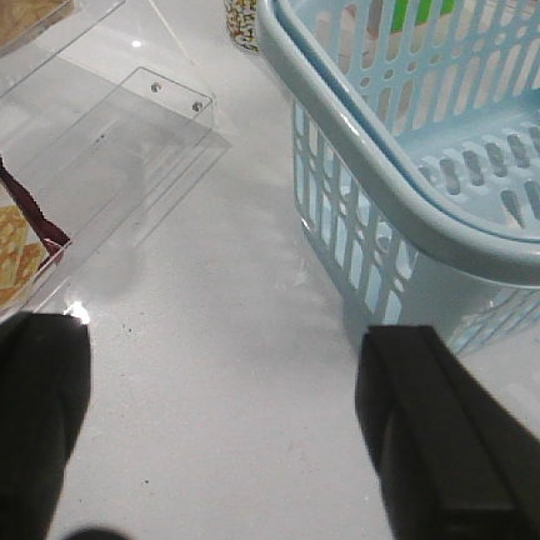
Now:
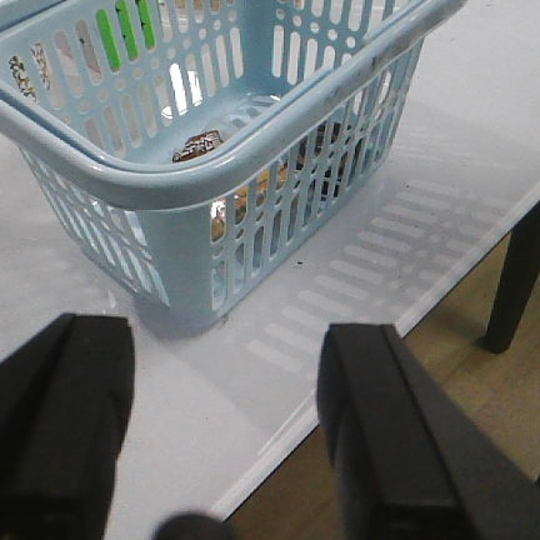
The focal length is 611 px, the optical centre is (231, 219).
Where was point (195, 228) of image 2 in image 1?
[482, 291]
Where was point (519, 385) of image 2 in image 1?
out of view
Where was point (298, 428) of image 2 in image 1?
hidden
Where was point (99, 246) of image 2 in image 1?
[332, 241]
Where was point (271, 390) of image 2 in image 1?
hidden
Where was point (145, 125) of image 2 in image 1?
[414, 115]
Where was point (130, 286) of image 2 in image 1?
[347, 292]
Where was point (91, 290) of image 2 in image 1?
[301, 277]
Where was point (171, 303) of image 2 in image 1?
hidden
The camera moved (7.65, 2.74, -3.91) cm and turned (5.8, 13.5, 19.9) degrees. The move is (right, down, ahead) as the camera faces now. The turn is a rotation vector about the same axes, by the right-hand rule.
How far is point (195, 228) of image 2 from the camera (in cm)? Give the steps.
In image 1: (482, 291)
Lens distortion: small
Without the rotation = (482, 291) rotated by (-5.8, -13.5, -19.9) degrees = (349, 285)
Shift in x = 349 - 195 = 154 px
Pixels from centre = 349 - 231 = 118 px
Depth = (focal length * move right - pixels from centre * move ahead) / shift = (611 * 7.65 - 118 * (-3.91)) / 154 = (4674.15 - (-461.38)) / 154 = 5135.53 / 154 = 33.3 cm
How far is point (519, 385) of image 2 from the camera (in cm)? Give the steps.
In image 1: out of view, so can't triangulate
Depth by eye: about 121.3 cm
